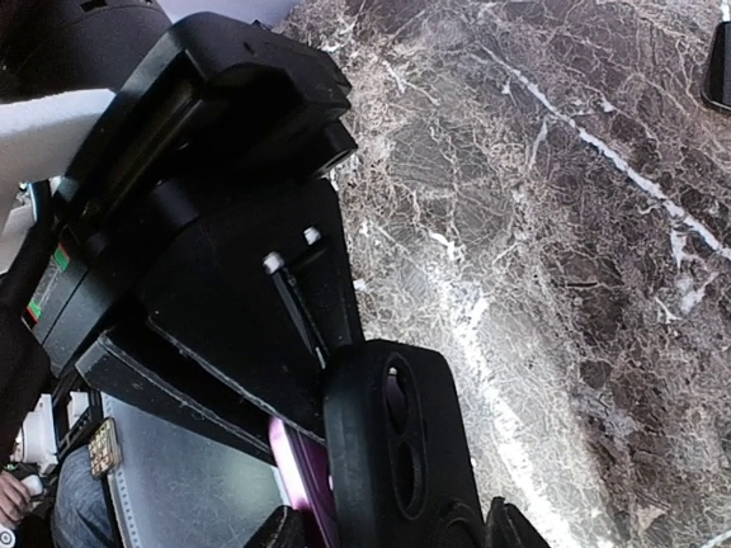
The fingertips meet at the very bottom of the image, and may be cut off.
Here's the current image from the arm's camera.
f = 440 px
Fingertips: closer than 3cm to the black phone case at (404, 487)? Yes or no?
Yes
